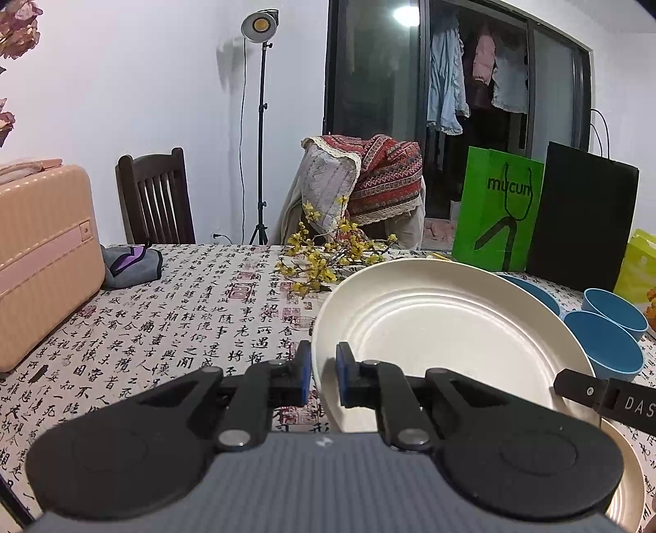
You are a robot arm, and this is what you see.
which is deeper the table at <185, 312> or the cream plate at <443, 336> -> the table
how far between the cream plate at <443, 336> and the spot at <298, 150>
I need it in centimeters. -> 180.2 centimeters
Check whether the distance from the camera to the spot at <228, 99> is below 100 centimeters. -> no
nearer the camera? the spot at <297, 163> or the spot at <411, 419> -> the spot at <411, 419>
